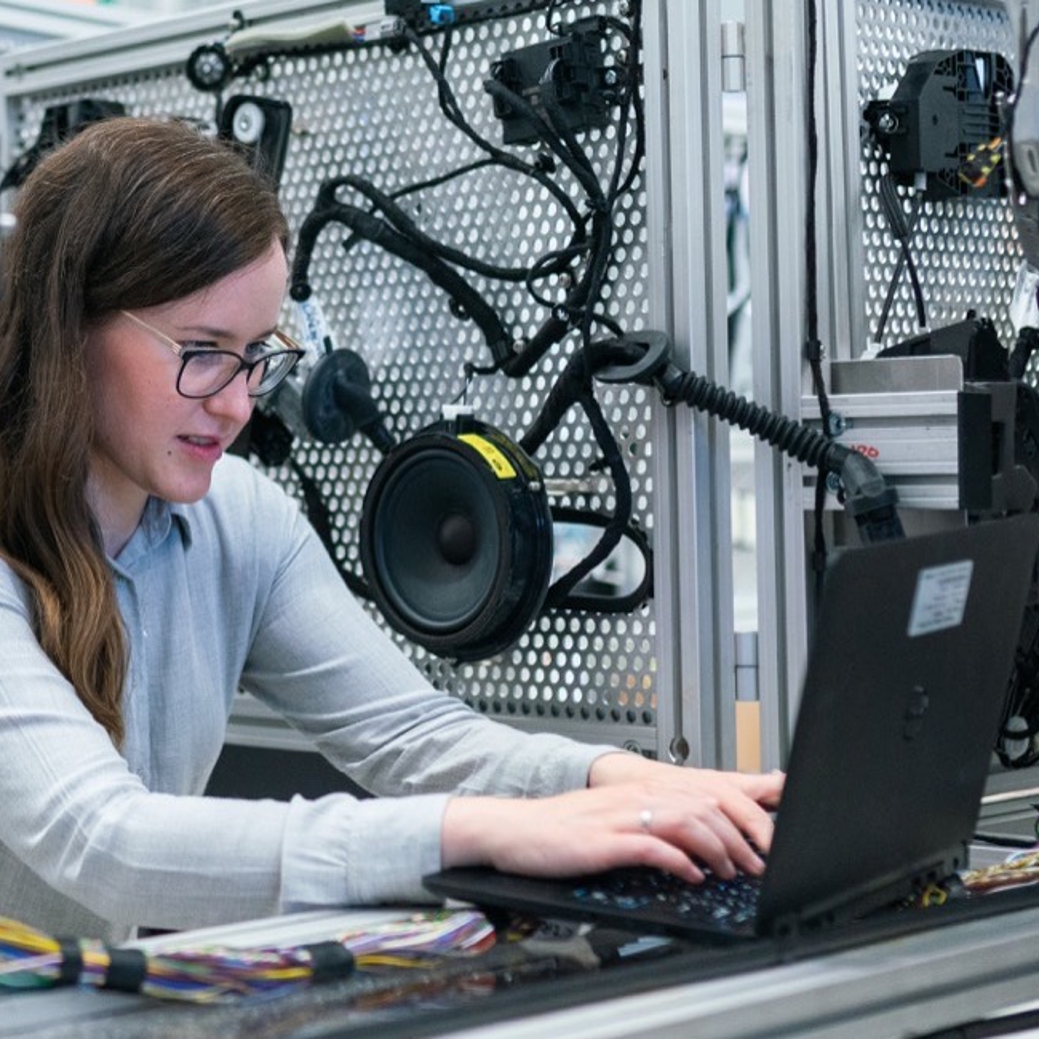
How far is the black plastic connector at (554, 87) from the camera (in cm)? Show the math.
Endpoints: (490, 99), (614, 70)
Actual size ≈ 9.6 cm
Apparent size = √((614 − 490)² + (99 − 70)²) = 127 px
Focal length ≈ 2130 px
Depth = focal length × actual size ÷ apparent size = 2130 × 9.6 ÷ 127 = 161.0 cm
